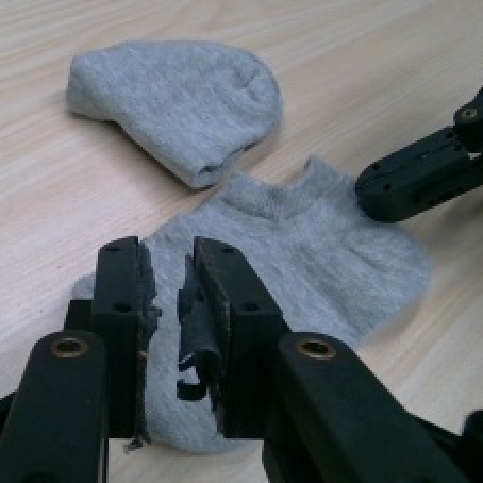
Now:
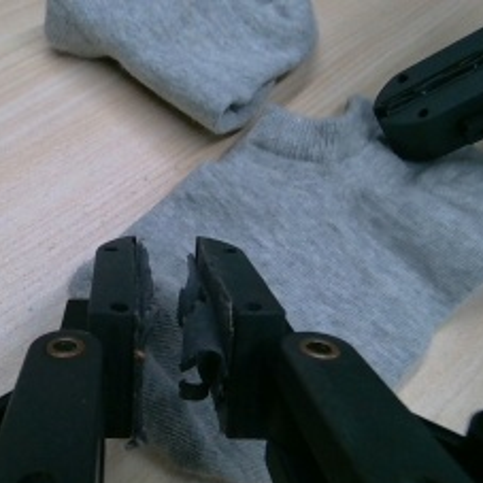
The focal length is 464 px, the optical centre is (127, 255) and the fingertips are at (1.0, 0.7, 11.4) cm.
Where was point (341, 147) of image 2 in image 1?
[288, 208]
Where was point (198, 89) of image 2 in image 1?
[180, 154]
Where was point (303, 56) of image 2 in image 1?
[266, 131]
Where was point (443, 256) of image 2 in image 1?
[355, 299]
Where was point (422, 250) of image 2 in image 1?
[341, 293]
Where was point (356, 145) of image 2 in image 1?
[303, 205]
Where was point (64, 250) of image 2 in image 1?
[70, 268]
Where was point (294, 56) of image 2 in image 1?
[260, 131]
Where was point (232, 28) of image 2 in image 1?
[213, 106]
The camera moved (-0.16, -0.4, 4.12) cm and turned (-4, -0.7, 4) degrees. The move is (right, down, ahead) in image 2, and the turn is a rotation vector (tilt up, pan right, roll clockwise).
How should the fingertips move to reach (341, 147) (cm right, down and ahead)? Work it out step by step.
Same point in image 1: (288, 208)
Lens distortion: small
Corrected for the turn = (288, 208) rotated by (4, 0.7, -4) degrees = (291, 163)
Parallax in x = 291 - 341 = -50 px
Pixels from centre = 291 - 127 = 164 px
Depth = (focal length · move right - pixels from centre · move ahead) / parallax = (464 · (-0.16) - 164 · 4.12) / (-50) = (-74.24 - 675.68) / (-50) = -749.92 / (-50) = 15.0 cm
Right of the camera = (x - centre x) · depth / focal length = (341 - 127) · 15.0 / 464 = 6.9 cm
Down from the camera = (y - centre y) · depth / focal length = (147 - 255) · 15.0 / 464 = -3.5 cm
Offset = (right, down, depth) - fingertips = (6.9, -3.5, 15.0) - (1.0, 0.7, 11.4) = (5.9, -4.2, 3.6) cm
Would the fingertips close on that exact spot? no
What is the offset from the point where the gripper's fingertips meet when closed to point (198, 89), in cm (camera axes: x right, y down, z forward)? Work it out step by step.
Same point in image 1: (180, 154)
Lens distortion: small
Corrected for the turn = (180, 154) rotated by (4, 0.7, -4) degrees = (178, 116)
Parallax in y = 116 - 89 = 27 px
Pixels from centre = 116 - 255 = -139 px
Depth = (focal length · move down - pixels from centre · move ahead) / parallax = (464 · (-0.4) - (-139) · 4.12) / 27 = (-185.6 - (-572.68)) / 27 = 387.08 / 27 = 14.3 cm
Right of the camera = (x - centre x) · depth / focal length = (198 - 127) · 14.3 / 464 = 2.2 cm
Down from the camera = (y - centre y) · depth / focal length = (89 - 255) · 14.3 / 464 = -5.1 cm
Offset = (right, down, depth) - fingertips = (2.2, -5.1, 14.3) - (1.0, 0.7, 11.4) = (1.2, -5.8, 2.9) cm
Would the fingertips close on that exact spot? no
